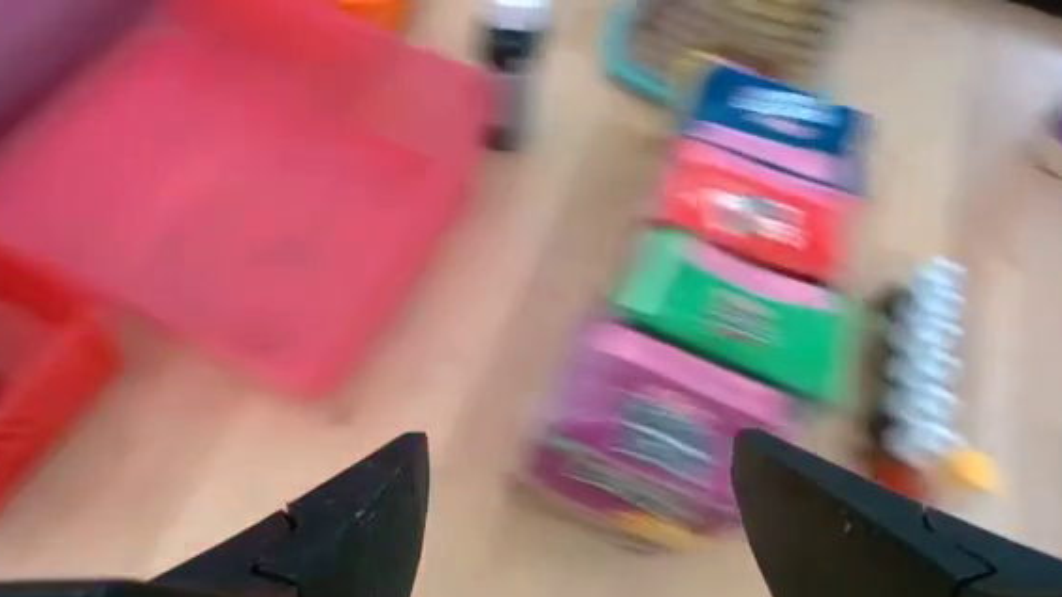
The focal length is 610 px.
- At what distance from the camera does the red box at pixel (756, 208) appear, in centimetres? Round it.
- The red box at pixel (756, 208) sits about 22 centimetres away.
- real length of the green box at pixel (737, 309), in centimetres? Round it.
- It's about 7 centimetres long.
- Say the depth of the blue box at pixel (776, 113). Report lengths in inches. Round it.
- Roughly 9 inches.
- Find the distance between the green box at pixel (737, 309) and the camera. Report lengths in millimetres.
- It's roughly 200 millimetres from the lens.
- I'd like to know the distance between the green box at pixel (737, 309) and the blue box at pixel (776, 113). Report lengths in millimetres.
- The distance is about 95 millimetres.
